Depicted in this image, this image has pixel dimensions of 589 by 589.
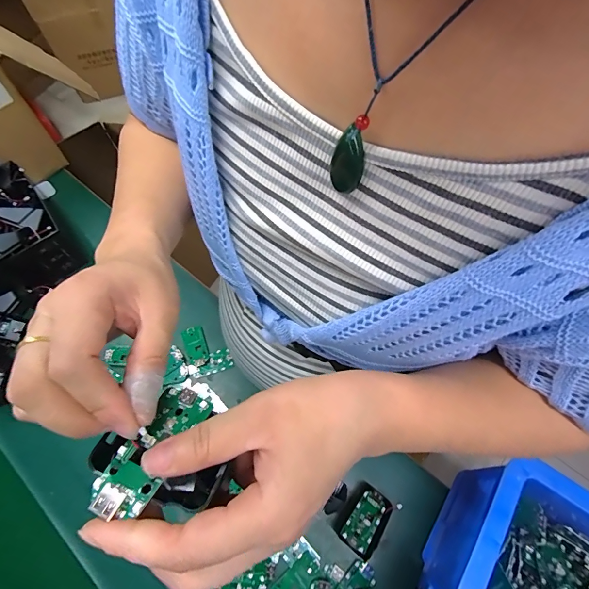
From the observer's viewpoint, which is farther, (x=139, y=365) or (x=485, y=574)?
(x=485, y=574)

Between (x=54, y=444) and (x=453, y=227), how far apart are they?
566 millimetres

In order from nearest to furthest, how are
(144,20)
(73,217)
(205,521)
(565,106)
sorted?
(565,106), (205,521), (144,20), (73,217)

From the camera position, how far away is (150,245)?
0.734ft

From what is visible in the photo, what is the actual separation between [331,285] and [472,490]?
356 mm

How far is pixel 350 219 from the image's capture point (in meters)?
0.18

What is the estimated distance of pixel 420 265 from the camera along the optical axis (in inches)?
6.83

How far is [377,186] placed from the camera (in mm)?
165

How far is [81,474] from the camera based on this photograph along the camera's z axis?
47.3 centimetres

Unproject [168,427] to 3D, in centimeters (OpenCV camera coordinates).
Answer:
(-6.4, 6.7, 17.7)

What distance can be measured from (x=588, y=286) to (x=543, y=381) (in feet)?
0.33

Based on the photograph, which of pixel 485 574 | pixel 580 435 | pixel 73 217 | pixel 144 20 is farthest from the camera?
pixel 73 217

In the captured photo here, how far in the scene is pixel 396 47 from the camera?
129 millimetres

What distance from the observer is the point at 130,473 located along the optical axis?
163mm

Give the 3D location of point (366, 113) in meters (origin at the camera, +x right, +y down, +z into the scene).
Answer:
(0.029, -0.075, 0.144)

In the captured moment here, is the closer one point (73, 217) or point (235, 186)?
point (235, 186)

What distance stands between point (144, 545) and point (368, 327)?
13.9cm

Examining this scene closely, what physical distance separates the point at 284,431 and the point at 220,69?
0.18m

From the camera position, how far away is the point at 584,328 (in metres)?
0.16

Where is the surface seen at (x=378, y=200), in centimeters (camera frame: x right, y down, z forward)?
(4.0, -4.5, 16.8)

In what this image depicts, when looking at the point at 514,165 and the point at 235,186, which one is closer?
the point at 514,165

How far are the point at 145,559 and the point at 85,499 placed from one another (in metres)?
0.42

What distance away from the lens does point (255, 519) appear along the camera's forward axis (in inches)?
5.34
